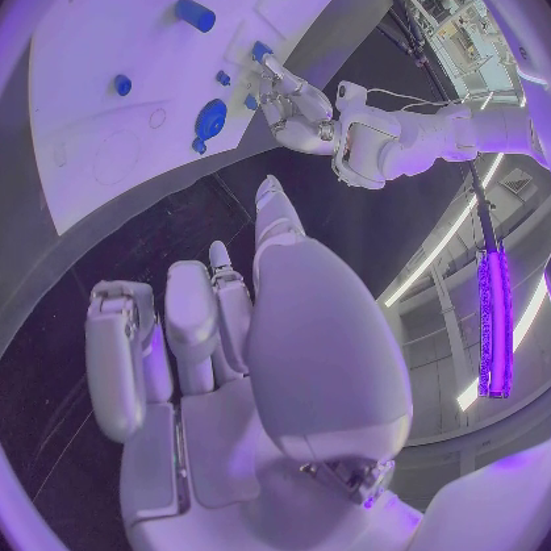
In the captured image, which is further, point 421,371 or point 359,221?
point 421,371

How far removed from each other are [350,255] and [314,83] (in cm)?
87.1

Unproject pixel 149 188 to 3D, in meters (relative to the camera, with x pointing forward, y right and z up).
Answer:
(0.231, -0.205, 0.112)

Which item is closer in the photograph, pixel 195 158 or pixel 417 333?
pixel 195 158

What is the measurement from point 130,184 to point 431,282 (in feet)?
11.994

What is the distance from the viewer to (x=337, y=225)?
3.473 ft

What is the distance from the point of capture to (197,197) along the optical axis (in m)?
0.703

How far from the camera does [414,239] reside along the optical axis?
1.044 m

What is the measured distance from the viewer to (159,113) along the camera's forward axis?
0.150m

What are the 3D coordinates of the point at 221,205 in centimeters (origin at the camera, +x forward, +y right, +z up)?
(76.7, -24.7, 25.6)

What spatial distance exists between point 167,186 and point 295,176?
2.661 ft

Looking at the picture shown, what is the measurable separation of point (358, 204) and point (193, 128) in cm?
101.9

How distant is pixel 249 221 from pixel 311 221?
408mm

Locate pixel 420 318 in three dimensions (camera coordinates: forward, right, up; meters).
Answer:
(2.323, 2.372, -0.585)

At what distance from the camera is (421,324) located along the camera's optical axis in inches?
88.78

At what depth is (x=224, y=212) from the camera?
0.772m

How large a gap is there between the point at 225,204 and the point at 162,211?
0.286 meters

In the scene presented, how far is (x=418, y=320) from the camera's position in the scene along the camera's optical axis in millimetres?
2332

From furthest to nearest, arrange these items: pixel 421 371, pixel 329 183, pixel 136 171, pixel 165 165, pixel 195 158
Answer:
1. pixel 421 371
2. pixel 329 183
3. pixel 195 158
4. pixel 165 165
5. pixel 136 171

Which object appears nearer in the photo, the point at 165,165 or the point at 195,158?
the point at 165,165

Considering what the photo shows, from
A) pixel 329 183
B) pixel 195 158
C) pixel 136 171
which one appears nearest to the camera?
pixel 136 171

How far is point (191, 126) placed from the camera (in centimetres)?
21.5

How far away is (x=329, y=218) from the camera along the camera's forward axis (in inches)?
41.21
